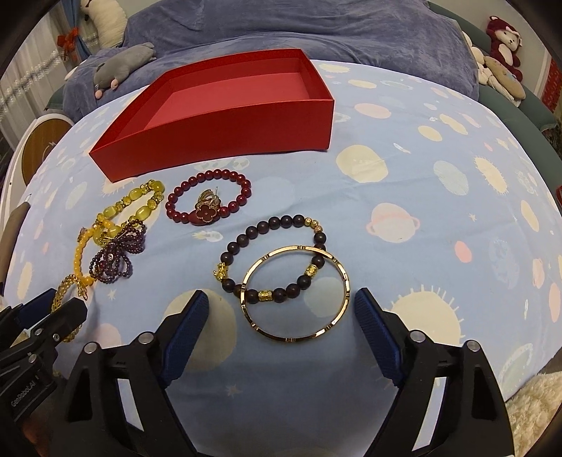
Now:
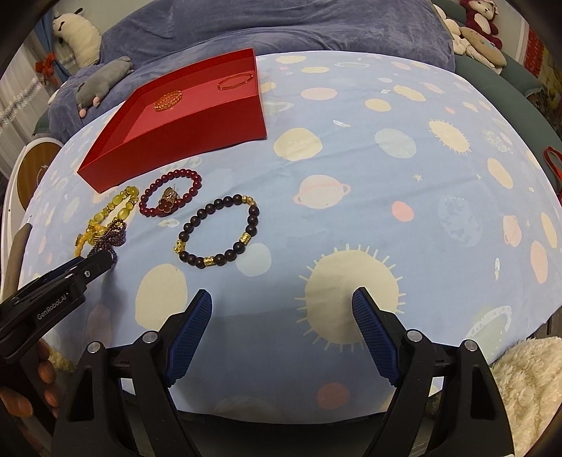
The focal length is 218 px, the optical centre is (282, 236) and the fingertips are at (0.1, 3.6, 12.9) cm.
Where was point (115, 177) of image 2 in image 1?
[134, 167]
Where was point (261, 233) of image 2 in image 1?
[329, 265]
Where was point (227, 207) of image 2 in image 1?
[285, 228]
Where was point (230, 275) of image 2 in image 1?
[294, 315]
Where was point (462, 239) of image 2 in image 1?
[506, 281]
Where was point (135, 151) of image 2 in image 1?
[161, 140]
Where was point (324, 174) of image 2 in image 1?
[394, 203]
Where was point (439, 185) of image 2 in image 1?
[488, 226]
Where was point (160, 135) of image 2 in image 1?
[195, 126]
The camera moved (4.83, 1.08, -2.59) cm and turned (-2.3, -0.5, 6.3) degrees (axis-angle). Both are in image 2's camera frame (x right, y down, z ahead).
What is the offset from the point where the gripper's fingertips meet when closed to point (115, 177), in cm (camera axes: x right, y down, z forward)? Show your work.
In image 1: (134, 167)
Lens distortion: too large to triangulate
Depth: about 20.0 cm
Right of the camera: about -20.2 cm
Down from the camera: about -7.2 cm
From the fingertips = (right, down, depth) - fingertips = (-20.2, -7.2, 20.0) - (0.1, 3.6, 12.9) = (-20.3, -10.8, 7.1) cm
Would the fingertips close on that exact spot? no
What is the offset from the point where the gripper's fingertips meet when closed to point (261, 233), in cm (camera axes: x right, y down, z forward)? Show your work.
In image 1: (329, 265)
Lens distortion: small
Without the rotation = (329, 265) rotated by (2.3, 0.5, -6.3) degrees = (333, 251)
Disparity in x = 333 - 261 = 72 px
Pixels from centre = 333 - 282 = 51 px
Depth = (focal length * move right - pixels from centre * move ahead) / disparity = (218 * 4.83 - 51 * (-2.59)) / 72 = (1052.94 - (-132.09)) / 72 = 1185.03 / 72 = 16.5 cm
Right of the camera = (x - centre x) * depth / focal length = (261 - 282) * 16.5 / 218 = -1.6 cm
Down from the camera = (y - centre y) * depth / focal length = (233 - 236) * 16.5 / 218 = -0.2 cm
From the fingertips = (right, down, depth) - fingertips = (-1.6, -0.2, 16.5) - (0.1, 3.6, 12.9) = (-1.7, -3.8, 3.6) cm
Would the fingertips close on that exact spot? no
